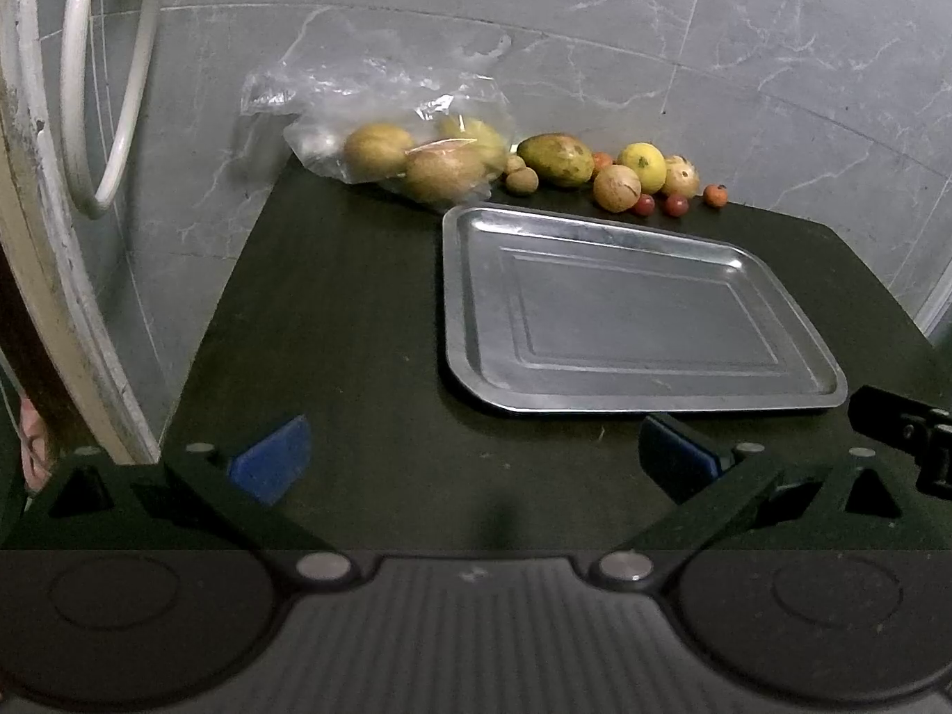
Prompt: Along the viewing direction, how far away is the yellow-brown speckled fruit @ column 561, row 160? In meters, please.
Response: I'd say 0.474 meters.

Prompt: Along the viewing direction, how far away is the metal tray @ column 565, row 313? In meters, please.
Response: I'd say 0.381 meters.

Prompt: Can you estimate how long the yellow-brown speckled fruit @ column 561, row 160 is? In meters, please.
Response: Somewhere around 0.074 meters.

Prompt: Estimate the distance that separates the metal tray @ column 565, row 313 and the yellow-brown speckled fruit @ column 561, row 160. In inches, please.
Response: The distance is about 6.7 inches.

